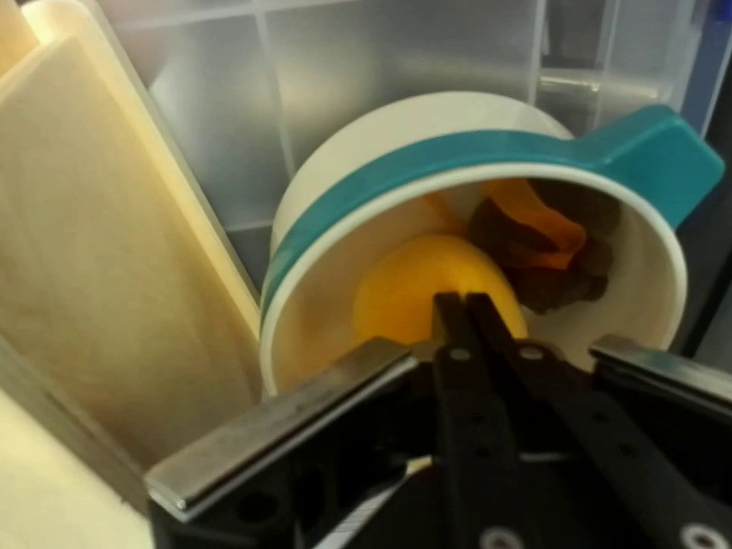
**How far is the round orange plushie near 400,283 from the dark brown plushie near 550,286 in cm? No need to be exact.**
5

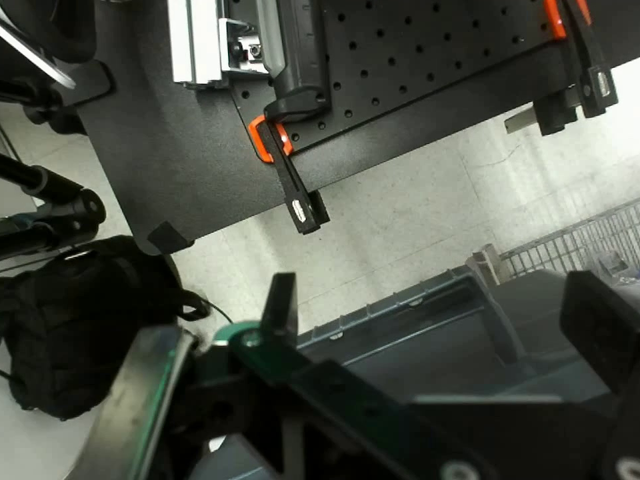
**How far is the surface at 605,239 from the bench near 179,153 in cm? No need to be exact.**
98

